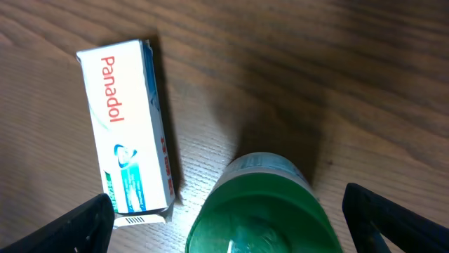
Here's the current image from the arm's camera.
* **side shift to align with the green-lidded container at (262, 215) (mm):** right: 16
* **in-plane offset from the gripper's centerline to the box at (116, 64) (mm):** left: 75 / up: 44
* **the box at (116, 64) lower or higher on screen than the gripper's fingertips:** higher
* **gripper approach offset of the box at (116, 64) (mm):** 90
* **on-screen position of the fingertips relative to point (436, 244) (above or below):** above
